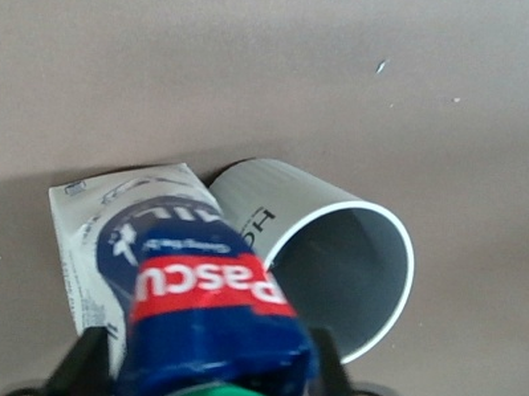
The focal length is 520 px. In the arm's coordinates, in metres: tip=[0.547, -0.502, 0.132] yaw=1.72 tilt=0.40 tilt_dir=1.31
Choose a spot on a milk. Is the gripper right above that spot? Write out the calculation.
Milk: pixel (190, 311)
Going straight down, the gripper lands at: (206, 371)
Offset right in the image ≈ -0.010 m
Offset up in the image ≈ 0.035 m
Image right, in the arm's axes = (cos(yaw), sin(yaw)) = (cos(1.72), sin(1.72)) = (-0.149, 0.989)
Image up, in the arm's axes = (-sin(yaw), cos(yaw)) = (-0.989, -0.149)
Move = offset right * image right + offset up * image up = -0.010 * (-0.149, 0.989) + 0.035 * (-0.989, -0.149) = (-0.033, -0.015) m
Goal = tip + move = (0.547, -0.502) + (-0.033, -0.015) = (0.514, -0.517) m
Distance to move = sqrt((-0.033)^2 + (-0.015)^2) = 0.036 m
Lined up (within 0.02 m)? 0.036 >= 0.02, so no
